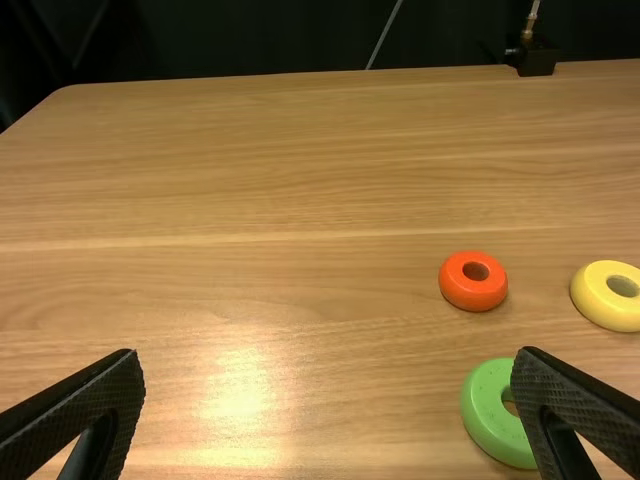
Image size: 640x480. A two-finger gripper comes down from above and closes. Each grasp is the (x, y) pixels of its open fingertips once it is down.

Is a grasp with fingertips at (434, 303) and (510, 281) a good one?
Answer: Yes

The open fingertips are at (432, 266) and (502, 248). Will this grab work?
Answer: No

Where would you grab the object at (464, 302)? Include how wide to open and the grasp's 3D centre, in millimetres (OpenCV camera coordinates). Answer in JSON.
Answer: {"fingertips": [[422, 272], [521, 305]], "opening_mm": 65, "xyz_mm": [98, 34, 260]}

